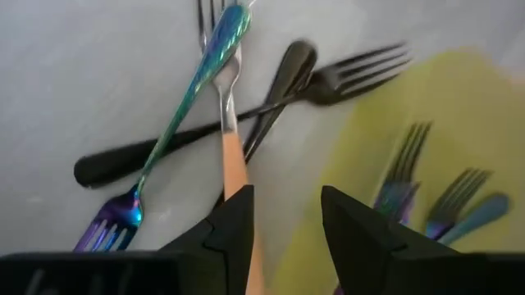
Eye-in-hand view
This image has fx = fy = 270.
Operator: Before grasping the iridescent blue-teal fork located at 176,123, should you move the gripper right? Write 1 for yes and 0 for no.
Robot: 0
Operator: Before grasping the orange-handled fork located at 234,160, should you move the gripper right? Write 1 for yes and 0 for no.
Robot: 0
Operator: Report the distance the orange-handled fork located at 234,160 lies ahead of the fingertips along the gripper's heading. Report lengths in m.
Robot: 0.052 m
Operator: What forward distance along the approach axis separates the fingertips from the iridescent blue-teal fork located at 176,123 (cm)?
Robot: 5.6 cm
